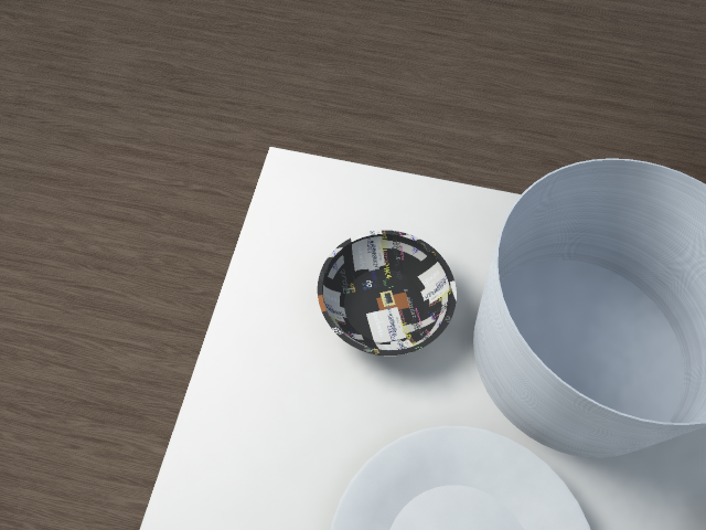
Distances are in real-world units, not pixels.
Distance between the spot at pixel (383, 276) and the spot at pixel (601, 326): 0.217 metres
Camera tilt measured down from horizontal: 61°
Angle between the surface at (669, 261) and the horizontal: 85°
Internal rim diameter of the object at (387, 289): 0.119 metres
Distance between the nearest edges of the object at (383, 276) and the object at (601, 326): 0.021 metres
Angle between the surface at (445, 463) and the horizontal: 23°
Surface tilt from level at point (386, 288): 0°
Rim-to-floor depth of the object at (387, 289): 0.032 metres
